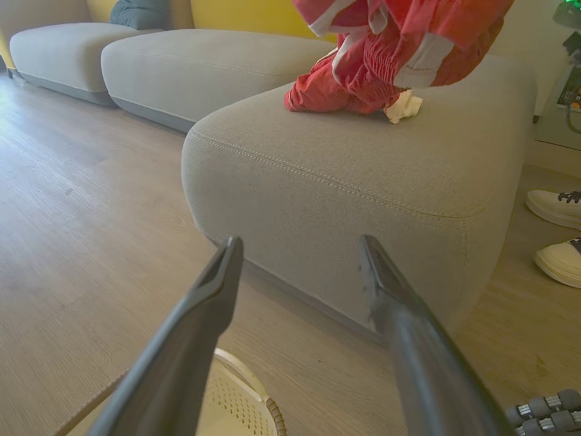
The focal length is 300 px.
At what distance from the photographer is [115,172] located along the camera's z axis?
1.113m

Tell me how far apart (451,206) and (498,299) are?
45.8 cm

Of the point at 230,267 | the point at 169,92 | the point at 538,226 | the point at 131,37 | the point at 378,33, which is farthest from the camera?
the point at 131,37

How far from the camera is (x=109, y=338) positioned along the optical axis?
604 mm

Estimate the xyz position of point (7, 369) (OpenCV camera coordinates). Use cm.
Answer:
(-52.6, 28.1, 56.2)

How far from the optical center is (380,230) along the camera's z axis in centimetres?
36.9

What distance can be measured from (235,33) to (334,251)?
4.192ft

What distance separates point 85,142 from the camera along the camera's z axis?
4.323 feet

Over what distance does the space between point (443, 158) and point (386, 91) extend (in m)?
0.129

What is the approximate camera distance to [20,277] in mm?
734

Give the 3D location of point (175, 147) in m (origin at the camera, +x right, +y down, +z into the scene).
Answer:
(-0.477, -0.292, 1.253)

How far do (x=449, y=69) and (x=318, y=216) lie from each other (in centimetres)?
24.3

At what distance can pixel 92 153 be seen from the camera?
123.4 cm

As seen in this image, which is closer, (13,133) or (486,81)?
(486,81)

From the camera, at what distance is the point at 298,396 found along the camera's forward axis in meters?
0.505

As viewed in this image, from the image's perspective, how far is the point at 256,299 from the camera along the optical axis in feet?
2.166

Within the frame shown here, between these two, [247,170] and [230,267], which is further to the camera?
[247,170]

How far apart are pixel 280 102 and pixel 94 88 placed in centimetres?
142.1

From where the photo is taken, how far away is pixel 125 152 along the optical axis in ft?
4.032

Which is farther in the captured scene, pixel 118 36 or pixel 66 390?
pixel 118 36

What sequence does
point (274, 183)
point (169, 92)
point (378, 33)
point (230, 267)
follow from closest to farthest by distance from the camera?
point (230, 267) → point (378, 33) → point (274, 183) → point (169, 92)

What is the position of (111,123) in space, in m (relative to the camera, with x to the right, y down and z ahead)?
(-0.877, -0.464, 1.480)

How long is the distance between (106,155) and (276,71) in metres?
0.788
